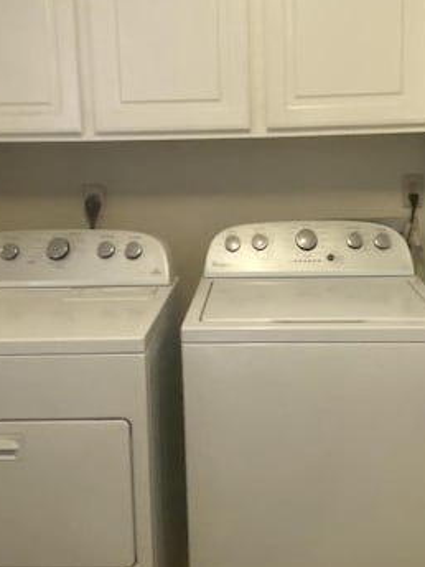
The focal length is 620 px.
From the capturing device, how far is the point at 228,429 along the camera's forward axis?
56.4 inches

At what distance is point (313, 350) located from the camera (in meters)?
1.37

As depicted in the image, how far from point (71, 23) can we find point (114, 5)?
0.13 meters

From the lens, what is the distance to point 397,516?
4.75ft

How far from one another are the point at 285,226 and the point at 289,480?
0.74 meters

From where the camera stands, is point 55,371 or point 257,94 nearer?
point 55,371

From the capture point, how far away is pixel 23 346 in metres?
1.39

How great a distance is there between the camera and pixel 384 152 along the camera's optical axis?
1997 mm

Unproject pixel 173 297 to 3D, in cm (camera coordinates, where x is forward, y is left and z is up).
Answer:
(177, 10, -3)

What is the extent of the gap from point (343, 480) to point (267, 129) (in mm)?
932

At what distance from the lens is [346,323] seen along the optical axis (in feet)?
4.52

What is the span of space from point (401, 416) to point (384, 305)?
0.27 m

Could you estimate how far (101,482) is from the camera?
56.1 inches

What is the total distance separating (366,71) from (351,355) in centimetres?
79

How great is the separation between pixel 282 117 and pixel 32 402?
98 cm

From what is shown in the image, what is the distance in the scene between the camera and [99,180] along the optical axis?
213 cm

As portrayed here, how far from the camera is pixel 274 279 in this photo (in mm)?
1817

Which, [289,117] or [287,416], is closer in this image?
[287,416]

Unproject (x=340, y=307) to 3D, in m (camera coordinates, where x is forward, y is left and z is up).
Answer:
(1.50, -0.31, -0.05)

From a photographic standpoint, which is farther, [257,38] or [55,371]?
[257,38]

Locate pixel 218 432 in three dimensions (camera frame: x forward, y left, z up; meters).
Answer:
(1.44, -0.02, -0.33)
